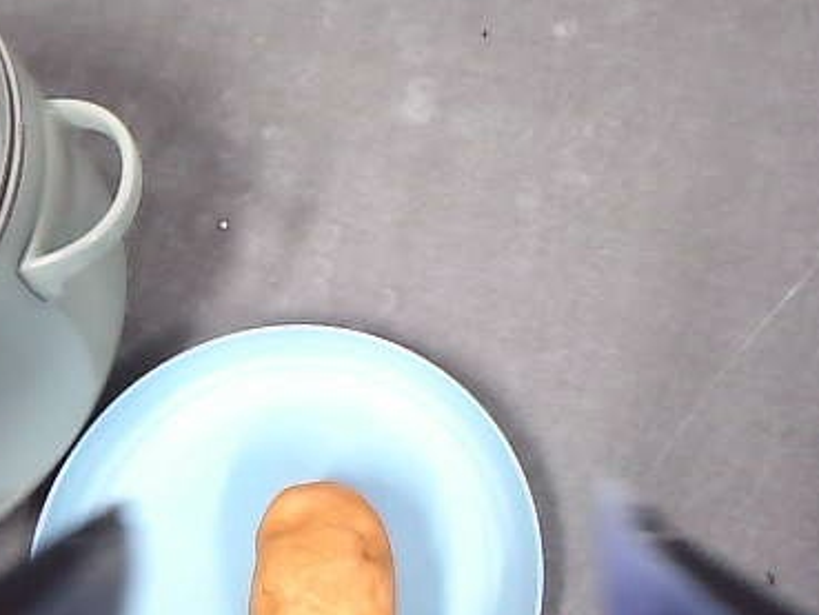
which direction should the gripper slide sideways so it gets closer to the potato?
Left
Does a forward translation of 8 cm carry the gripper's fingertips past the point level with the potato? (Y/N)
N
